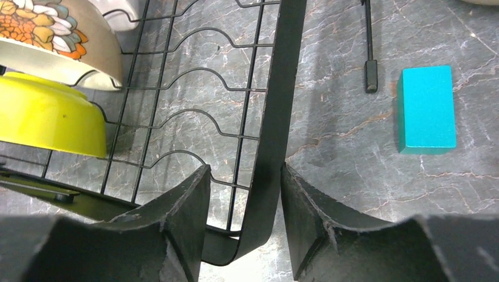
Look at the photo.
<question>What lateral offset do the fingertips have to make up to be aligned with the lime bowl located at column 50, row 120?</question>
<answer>left 14 cm</answer>
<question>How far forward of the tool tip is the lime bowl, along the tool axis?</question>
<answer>4 cm</answer>
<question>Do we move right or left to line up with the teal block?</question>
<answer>right</answer>
